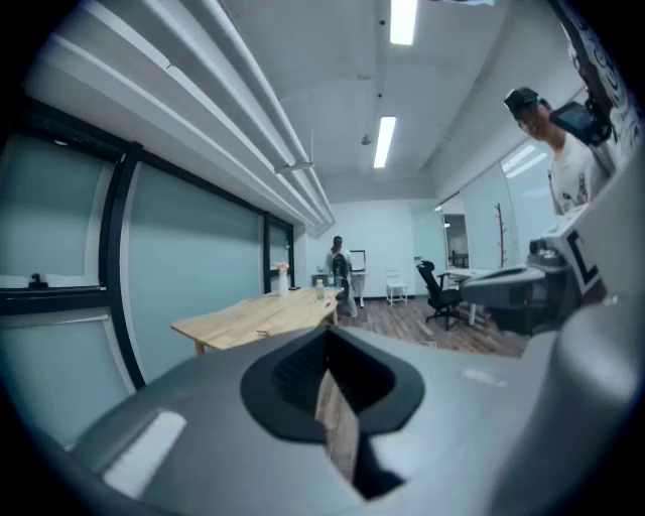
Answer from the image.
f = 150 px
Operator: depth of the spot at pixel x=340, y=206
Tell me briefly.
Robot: Maybe 390cm.
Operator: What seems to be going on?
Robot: Someone in a cap seems to be working with or operating robotic equipment in an office-like room.
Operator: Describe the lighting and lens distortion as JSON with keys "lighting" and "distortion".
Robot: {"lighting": "bright indoor ceiling lights", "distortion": "strong fisheye with dark corners"}
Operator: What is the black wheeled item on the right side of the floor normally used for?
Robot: Sitting at a desk
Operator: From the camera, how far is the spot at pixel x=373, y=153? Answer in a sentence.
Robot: I'd estimate 291cm.
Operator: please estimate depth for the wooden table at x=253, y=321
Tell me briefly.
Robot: 76cm, roughly.
